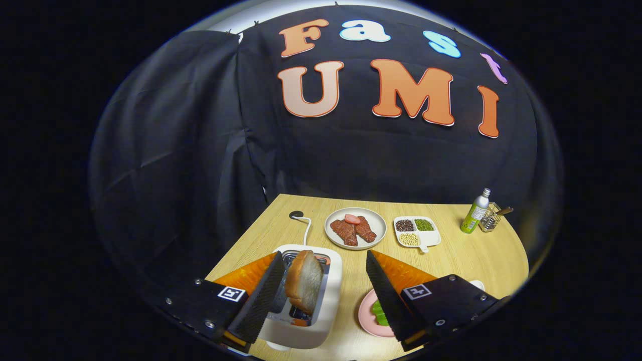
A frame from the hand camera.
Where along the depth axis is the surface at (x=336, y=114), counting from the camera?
Roughly 25.4 inches.
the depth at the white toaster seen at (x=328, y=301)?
Looks like 6.3 inches.
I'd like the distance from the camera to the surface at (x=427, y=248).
Close to 15.2 inches.
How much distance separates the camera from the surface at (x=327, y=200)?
27.2 inches from the camera.
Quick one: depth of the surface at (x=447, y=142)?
I'd estimate 21.8 inches.
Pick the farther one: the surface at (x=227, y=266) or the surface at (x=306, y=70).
The surface at (x=306, y=70) is farther.
